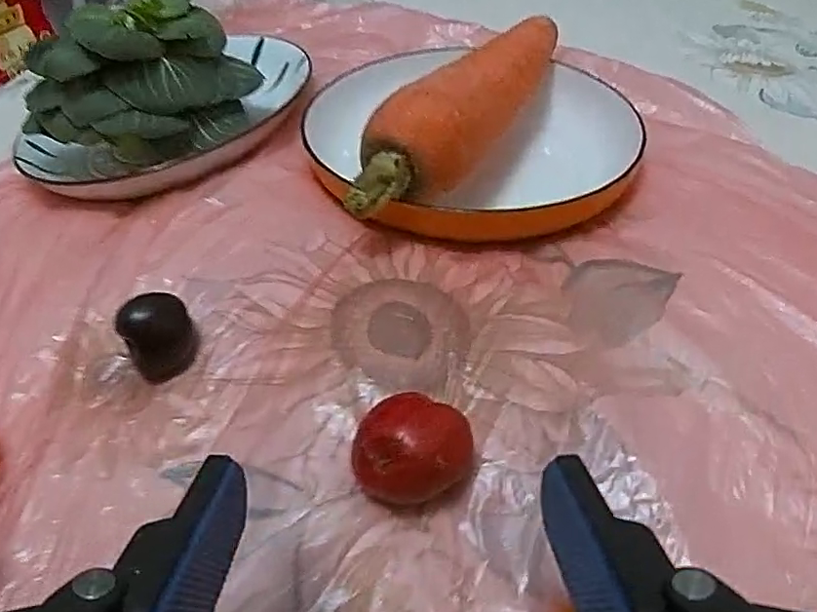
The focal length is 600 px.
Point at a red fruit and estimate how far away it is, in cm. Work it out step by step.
Position in the image: (411, 450)
Edges: (355, 434), (472, 473)
Size in the image = √((472 − 355)² + (473 − 434)²) = 123 px
Physical size ≈ 3.4 cm
Distance = focal length × physical size / size in the image = 600 × 3.4 / 123 = 16.6 cm
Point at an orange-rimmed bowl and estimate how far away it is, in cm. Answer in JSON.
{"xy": [567, 163], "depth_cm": 26.9}
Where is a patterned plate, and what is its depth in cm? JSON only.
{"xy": [275, 70], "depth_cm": 34.7}
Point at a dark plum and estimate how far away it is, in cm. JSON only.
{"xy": [158, 335], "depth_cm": 19.3}
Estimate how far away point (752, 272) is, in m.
0.219
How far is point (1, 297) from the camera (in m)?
0.233
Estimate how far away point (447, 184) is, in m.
0.241
